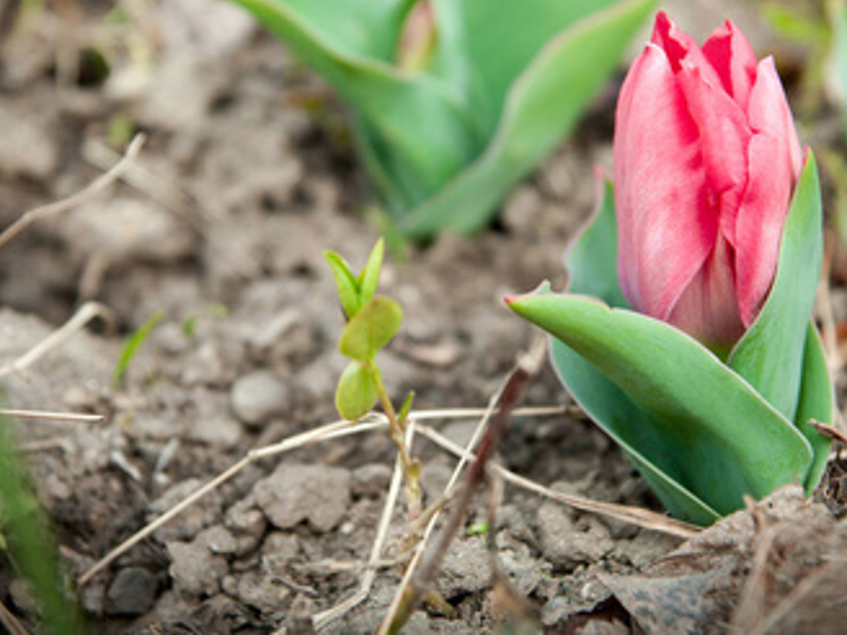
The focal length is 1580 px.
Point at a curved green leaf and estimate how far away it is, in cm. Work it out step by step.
Location: (672, 401)
Opposite edges: (528, 295), (786, 483)
Span in pixels = sqrt((786 - 528)**2 + (483 - 295)**2) = 319 px
Actual span ~ 5.0 cm
Depth = focal length * actual span / span in pixels = 1580 * 5.0 / 319 = 24.8 cm
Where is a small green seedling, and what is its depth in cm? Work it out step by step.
Location: (365, 352)
Opposite edges: (336, 254), (411, 517)
Span in pixels = sqrt((411 - 336)**2 + (517 - 254)**2) = 273 px
Actual span ~ 4.4 cm
Depth = focal length * actual span / span in pixels = 1580 * 4.4 / 273 = 25.5 cm
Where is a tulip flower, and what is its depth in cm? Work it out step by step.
Location: (698, 285)
Opposite edges: (688, 37), (703, 522)
Span in pixels = sqrt((703 - 688)**2 + (522 - 37)**2) = 485 px
Actual span ~ 7.5 cm
Depth = focal length * actual span / span in pixels = 1580 * 7.5 / 485 = 24.4 cm
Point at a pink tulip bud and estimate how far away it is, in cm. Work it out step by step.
Location: (703, 181)
Opposite edges: (701, 339), (726, 21)
Span in pixels = sqrt((726 - 701)**2 + (339 - 21)**2) = 319 px
Actual span ~ 4.8 cm
Depth = focal length * actual span / span in pixels = 1580 * 4.8 / 319 = 23.8 cm
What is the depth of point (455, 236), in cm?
37.0
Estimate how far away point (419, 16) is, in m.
0.342
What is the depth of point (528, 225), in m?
0.379
